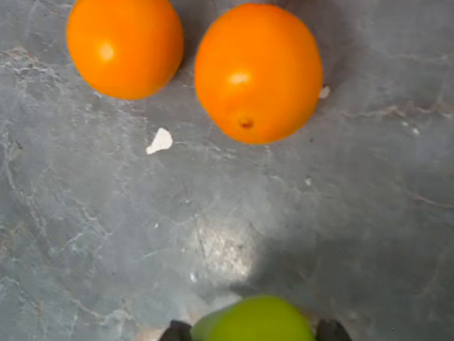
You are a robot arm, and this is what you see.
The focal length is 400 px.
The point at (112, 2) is 2.7 cm above the work surface.
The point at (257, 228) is 0.0 cm above the work surface.
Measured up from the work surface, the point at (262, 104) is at 2.7 cm.
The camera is 11.4 cm above the work surface.
